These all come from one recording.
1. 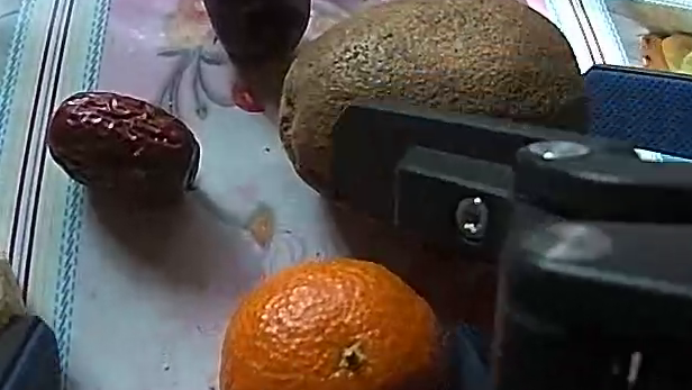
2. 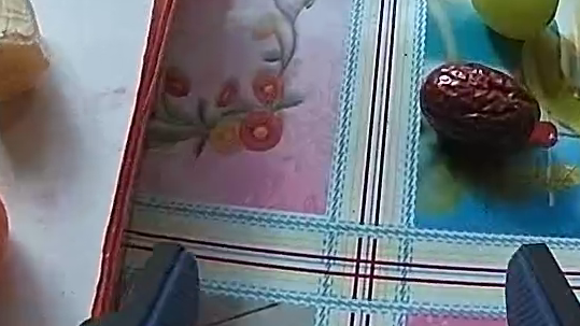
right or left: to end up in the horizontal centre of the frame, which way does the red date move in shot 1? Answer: right
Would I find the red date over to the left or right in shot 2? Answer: right
